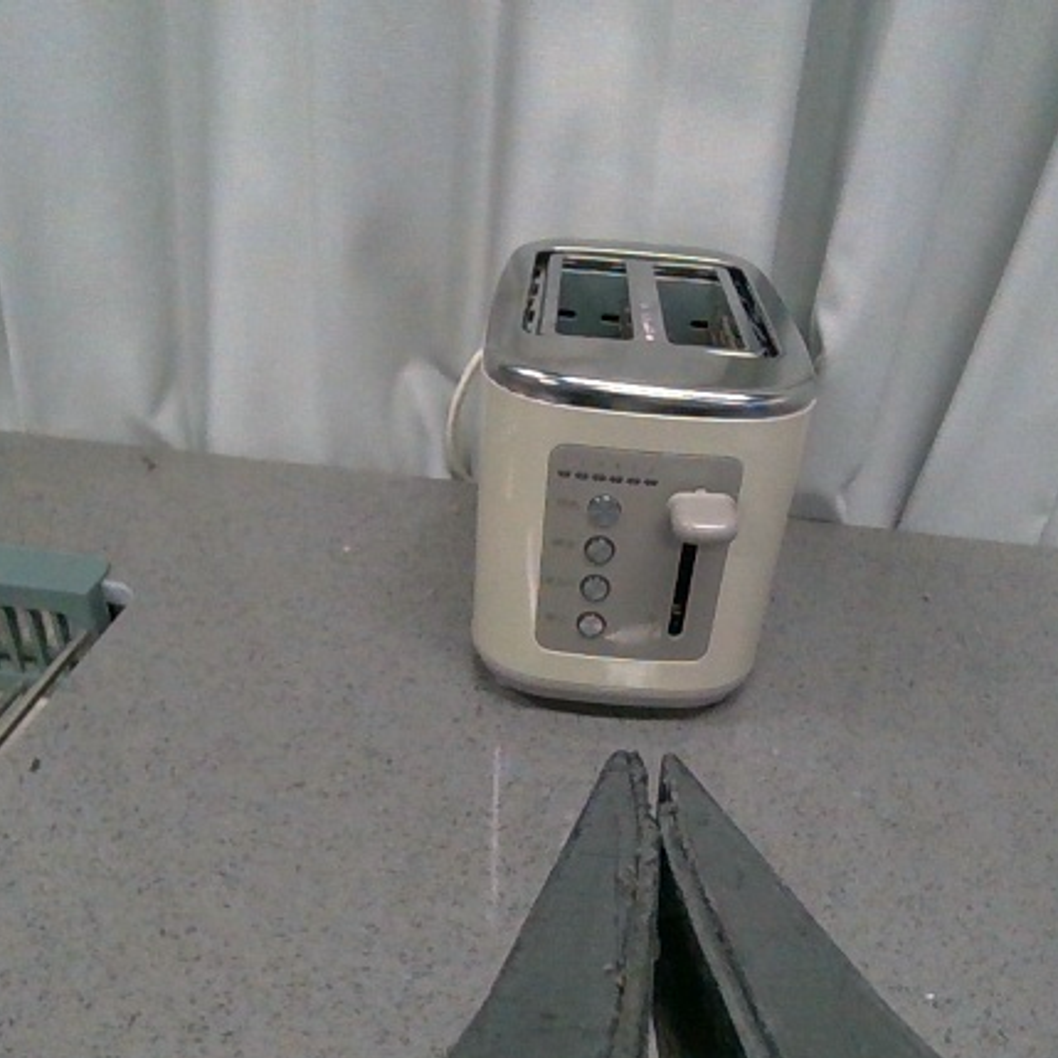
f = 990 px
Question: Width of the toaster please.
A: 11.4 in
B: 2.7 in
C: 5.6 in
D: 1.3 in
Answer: C

